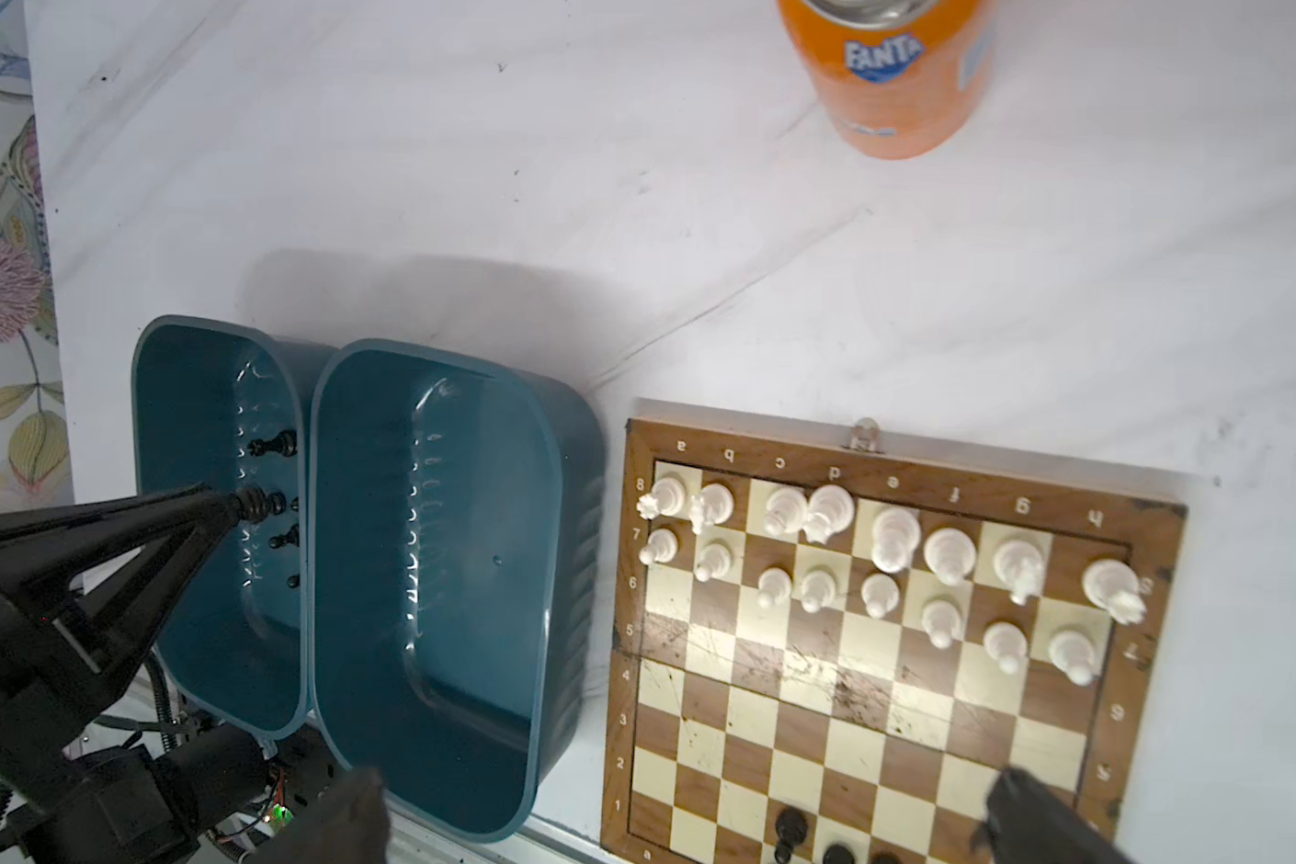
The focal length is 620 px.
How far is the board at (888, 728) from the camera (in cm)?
28.3
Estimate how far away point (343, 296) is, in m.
0.408
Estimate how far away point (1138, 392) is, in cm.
24.5
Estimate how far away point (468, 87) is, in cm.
34.9
